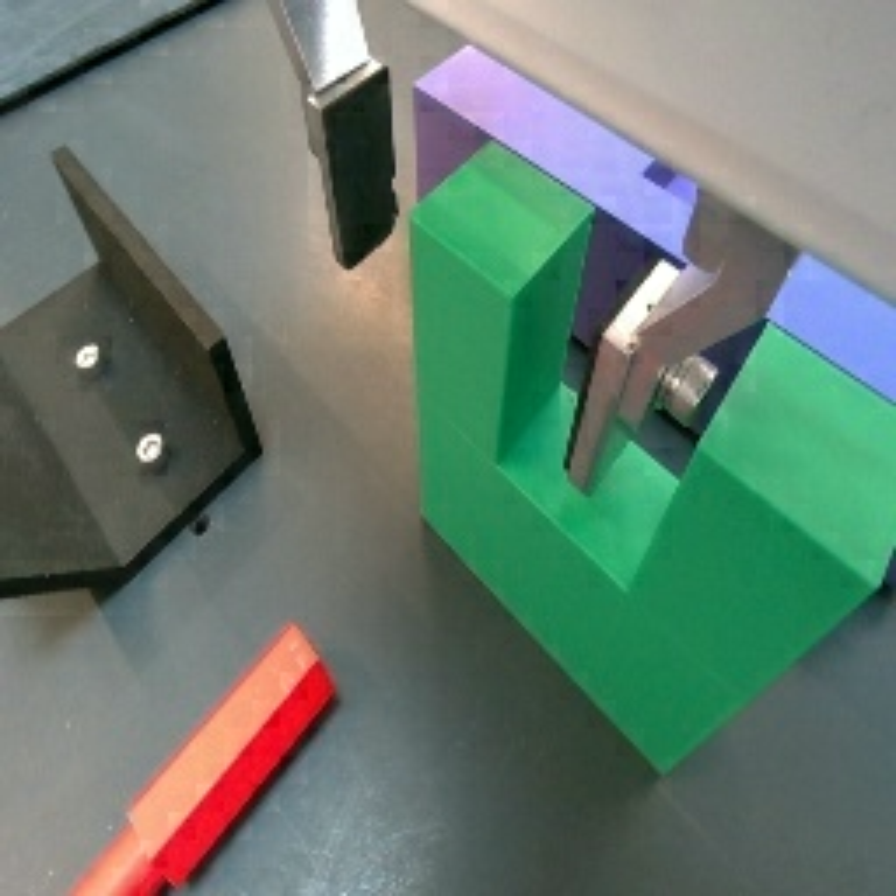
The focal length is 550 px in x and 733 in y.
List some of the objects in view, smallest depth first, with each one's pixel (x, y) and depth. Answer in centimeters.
- green U-shaped block: [670, 600]; 11.9 cm
- red plastic stick: [225, 761]; 14.5 cm
- purple block: [824, 309]; 17.1 cm
- black angled bracket: [124, 411]; 21.5 cm
- purple block: [470, 99]; 22.6 cm

